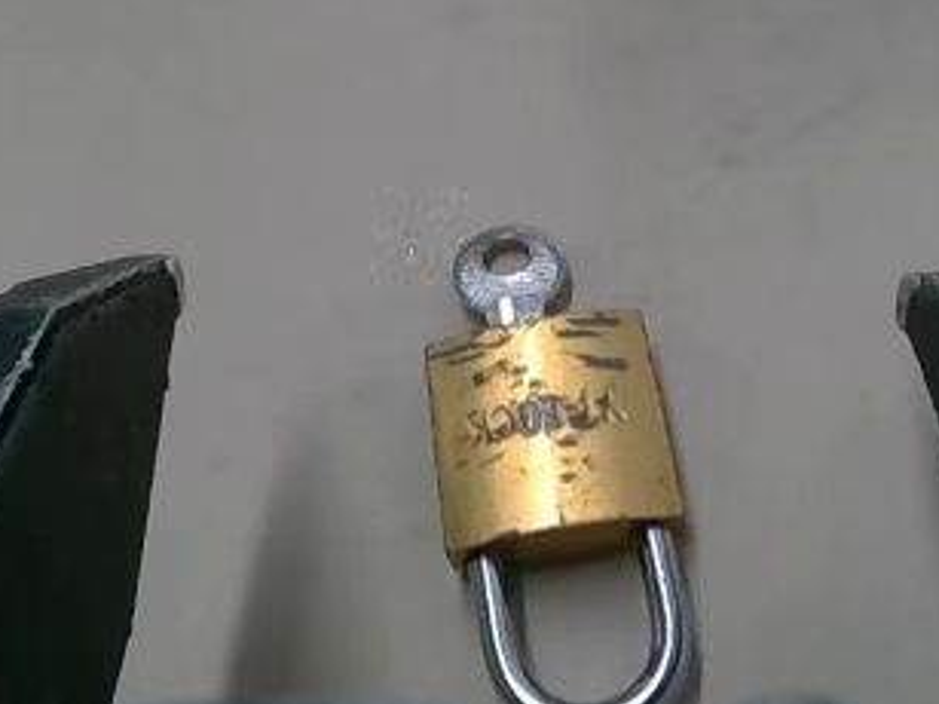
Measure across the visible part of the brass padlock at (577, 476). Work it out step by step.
Actual size ~ 2.2 cm
Edges: (442, 491), (673, 467)
Size in pixels = sqrt((673 - 442)**2 + (491 - 467)**2) = 232 px
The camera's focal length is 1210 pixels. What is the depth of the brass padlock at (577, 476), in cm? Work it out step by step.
Depth = focal length * actual size / size in pixels = 1210 * 2.2 / 232 = 11.5 cm
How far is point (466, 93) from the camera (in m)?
0.150
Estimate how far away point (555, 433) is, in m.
0.114
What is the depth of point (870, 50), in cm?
14.5
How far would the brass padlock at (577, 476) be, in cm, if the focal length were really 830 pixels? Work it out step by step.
Depth = focal length * actual size / size in pixels = 830 * 2.2 / 232 = 7.9 cm
